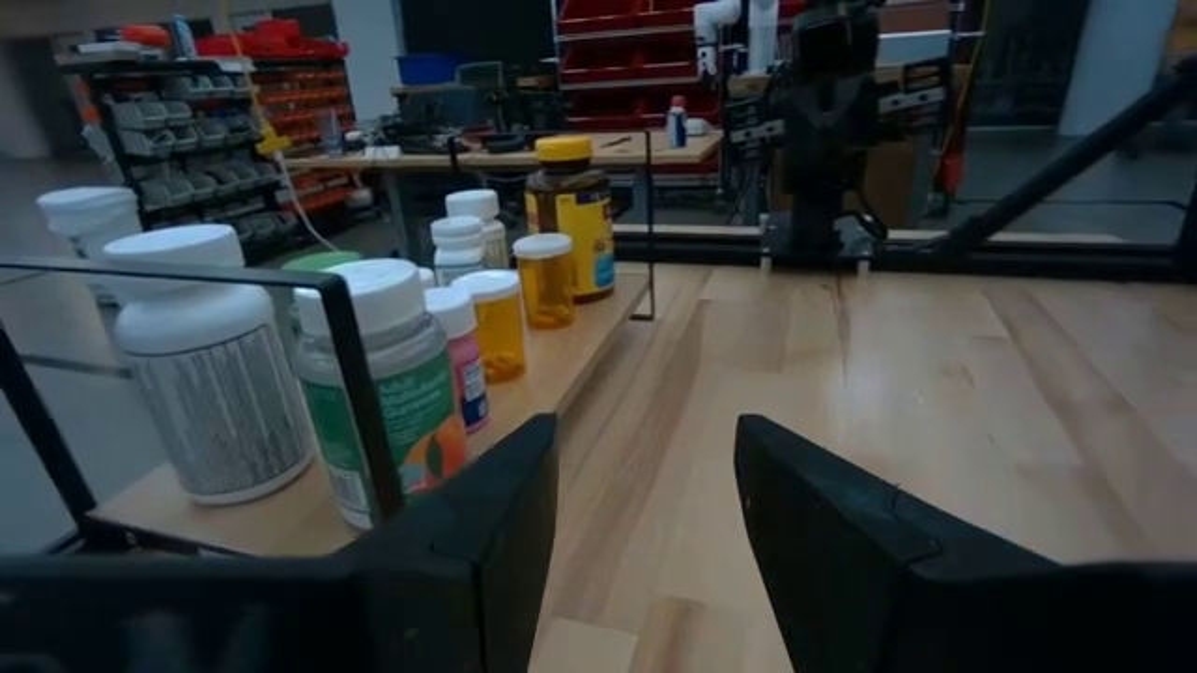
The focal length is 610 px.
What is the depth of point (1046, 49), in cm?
444.2
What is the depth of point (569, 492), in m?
0.370
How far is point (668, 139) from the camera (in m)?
2.246
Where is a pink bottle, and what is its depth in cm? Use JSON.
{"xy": [446, 300], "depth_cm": 33.0}
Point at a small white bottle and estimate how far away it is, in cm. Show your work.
Location: (459, 255)
Opposite edges: (436, 252), (483, 248)
Apparent size = √((483 - 436)² + (252 - 248)²) = 47 px
Real size ≈ 3.7 cm
Depth = focal length · real size / apparent size = 610 · 3.7 / 47 = 48.0 cm
